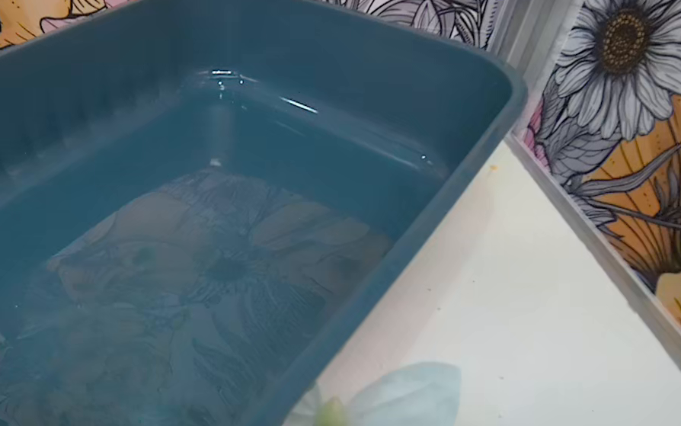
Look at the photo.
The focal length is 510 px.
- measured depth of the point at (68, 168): 29.7 cm
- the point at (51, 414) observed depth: 18.5 cm
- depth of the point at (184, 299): 24.1 cm
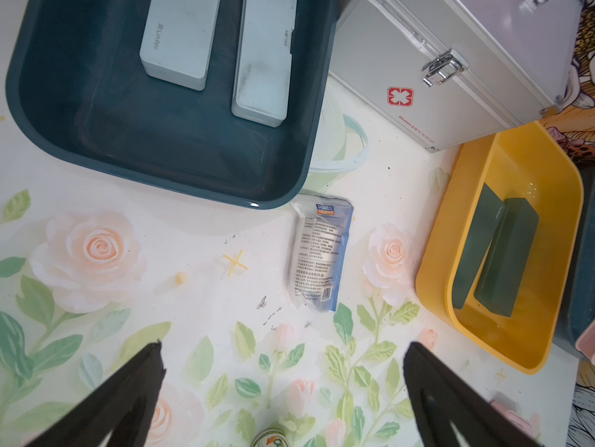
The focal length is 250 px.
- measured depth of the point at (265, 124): 31.1 cm
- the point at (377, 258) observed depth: 38.4 cm
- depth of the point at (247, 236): 30.9 cm
